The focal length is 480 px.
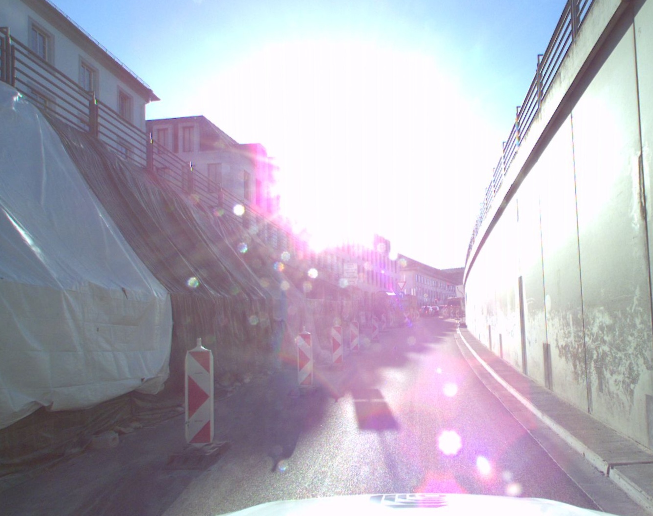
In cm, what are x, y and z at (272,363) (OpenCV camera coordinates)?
(-131, 269, 1239)

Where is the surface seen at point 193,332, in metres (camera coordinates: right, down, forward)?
(-2.30, 1.34, 8.87)

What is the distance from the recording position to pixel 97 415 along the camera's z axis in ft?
20.8

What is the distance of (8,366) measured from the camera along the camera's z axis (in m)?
5.07

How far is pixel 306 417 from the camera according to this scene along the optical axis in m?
7.00

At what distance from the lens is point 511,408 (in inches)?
274

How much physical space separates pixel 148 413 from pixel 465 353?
11.1 metres

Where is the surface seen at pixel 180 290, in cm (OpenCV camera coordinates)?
(-244, 60, 875)

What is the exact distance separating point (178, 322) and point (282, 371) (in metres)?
4.96

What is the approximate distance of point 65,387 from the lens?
18.4 ft

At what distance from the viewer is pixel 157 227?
1081 cm

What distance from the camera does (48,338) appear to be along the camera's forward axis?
5543 mm

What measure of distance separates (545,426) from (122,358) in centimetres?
569

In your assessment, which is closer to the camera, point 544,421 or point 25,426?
point 25,426

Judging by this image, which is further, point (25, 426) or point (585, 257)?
point (585, 257)

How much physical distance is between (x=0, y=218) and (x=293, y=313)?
980cm

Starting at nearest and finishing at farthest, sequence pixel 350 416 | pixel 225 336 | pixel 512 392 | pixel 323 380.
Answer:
1. pixel 350 416
2. pixel 512 392
3. pixel 225 336
4. pixel 323 380

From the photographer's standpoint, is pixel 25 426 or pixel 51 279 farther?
pixel 51 279

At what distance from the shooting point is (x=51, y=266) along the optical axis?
19.8 feet

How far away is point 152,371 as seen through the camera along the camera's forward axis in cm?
706

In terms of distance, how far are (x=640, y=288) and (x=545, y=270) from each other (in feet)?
11.7

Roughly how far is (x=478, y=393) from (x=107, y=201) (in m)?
7.44

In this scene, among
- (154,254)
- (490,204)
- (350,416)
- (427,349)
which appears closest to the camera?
(350,416)
